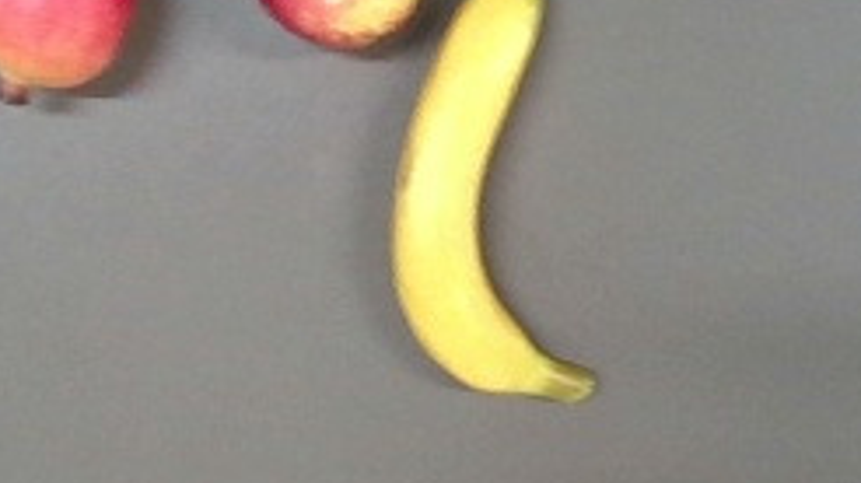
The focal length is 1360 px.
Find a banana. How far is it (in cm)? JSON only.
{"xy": [446, 288], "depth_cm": 58.8}
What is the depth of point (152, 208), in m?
0.63
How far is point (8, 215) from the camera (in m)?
0.64
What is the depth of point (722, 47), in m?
0.60
